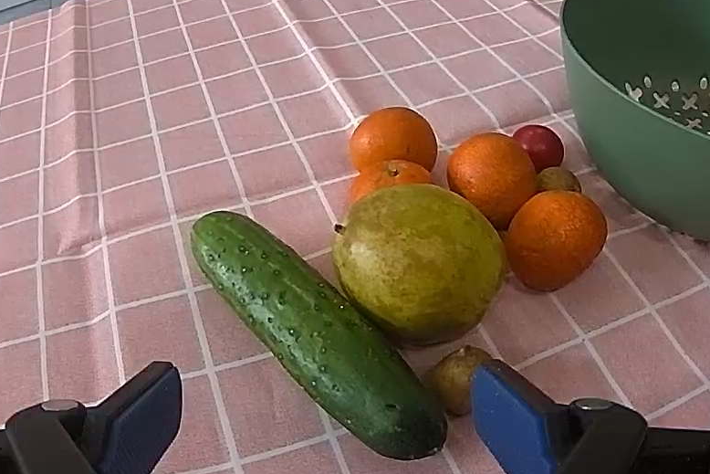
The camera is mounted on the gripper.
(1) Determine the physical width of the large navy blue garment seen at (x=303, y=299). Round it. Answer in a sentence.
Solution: I'd need a view that shows the large navy blue garment, and this one doesn't.
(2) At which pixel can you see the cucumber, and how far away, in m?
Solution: (x=315, y=331), 0.25 m
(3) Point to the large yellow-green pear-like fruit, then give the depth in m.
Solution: (x=420, y=263), 0.25 m
